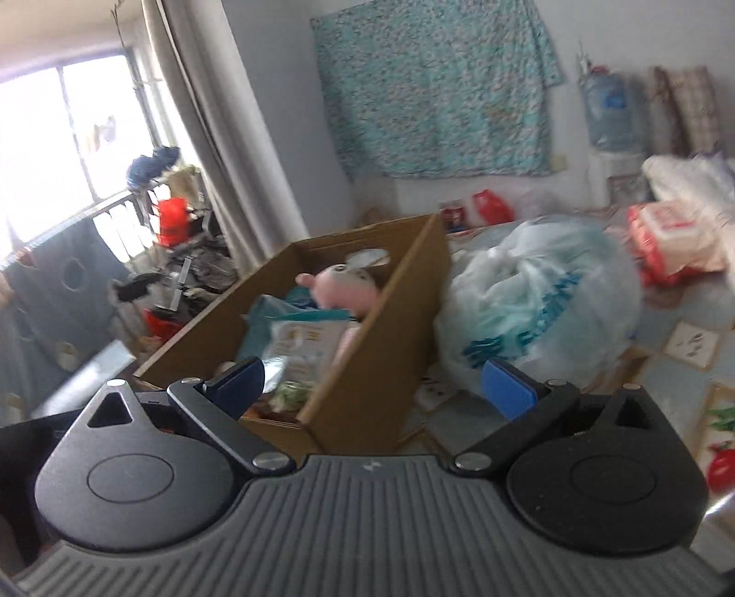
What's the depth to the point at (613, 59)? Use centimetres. Approximately 113.9 cm.
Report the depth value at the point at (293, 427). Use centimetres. It's 19.8 cm away.
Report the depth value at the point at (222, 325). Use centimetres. Close to 47.2 cm.
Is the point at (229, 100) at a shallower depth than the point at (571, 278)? No.
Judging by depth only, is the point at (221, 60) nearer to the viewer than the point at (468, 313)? No.
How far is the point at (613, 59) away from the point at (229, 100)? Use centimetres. approx 197.9 cm
